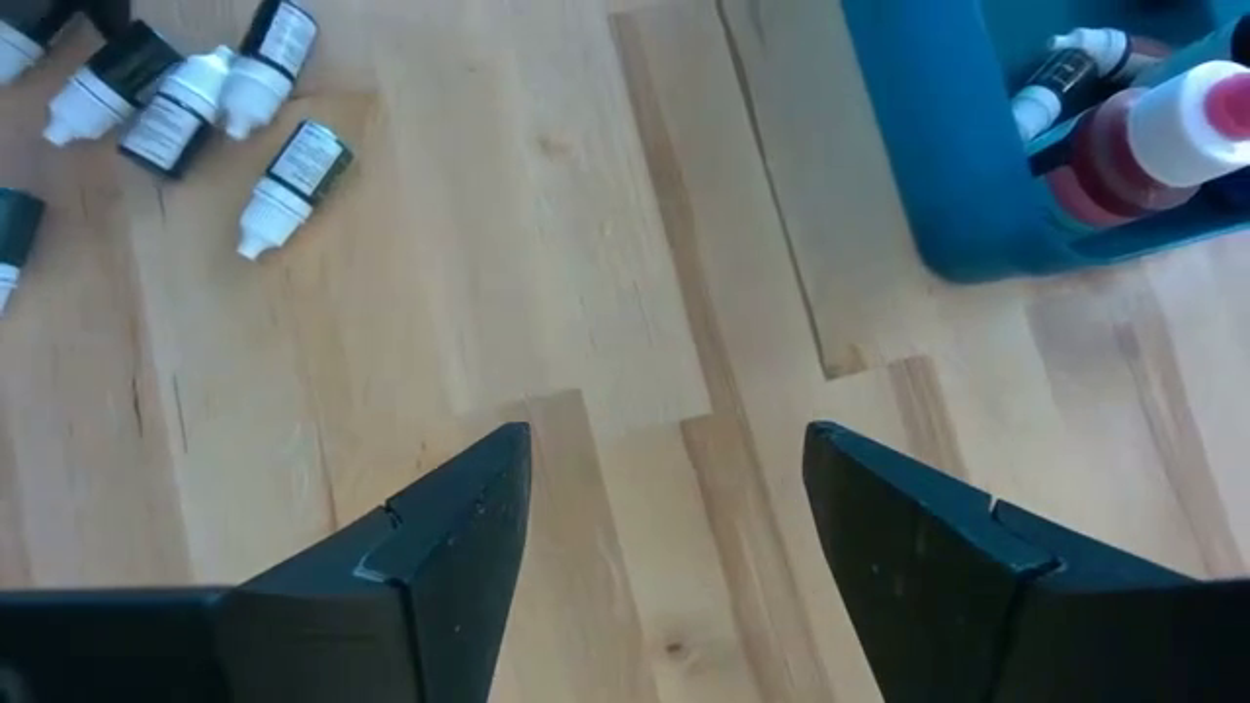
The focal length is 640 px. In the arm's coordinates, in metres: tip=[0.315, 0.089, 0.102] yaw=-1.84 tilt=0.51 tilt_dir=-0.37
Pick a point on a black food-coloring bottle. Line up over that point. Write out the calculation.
Black food-coloring bottle: pixel (98, 98)
Going straight down, the gripper lands at: (634, 451)
Gap right in the picture ≈ -0.171 m
Gap up in the picture ≈ 0.109 m
Picture right, in the arm's axes = (cos(yaw), sin(yaw)) = (cos(-1.84), sin(-1.84)) = (-0.266, -0.964)
Picture up, in the arm's axes = (-sin(yaw), cos(yaw)) = (0.964, -0.266)
Move = gap right * picture right + gap up * picture up = -0.171 * (-0.266, -0.964) + 0.109 * (0.964, -0.266) = (0.151, 0.136) m
New position = tip + move = (0.315, 0.089) + (0.151, 0.136) = (0.466, 0.225) m
Length of the move = sqrt(0.151^2 + 0.136^2) = 0.203 m
Lined up before moving (within 0.02 m)? 0.203 >= 0.02, so no
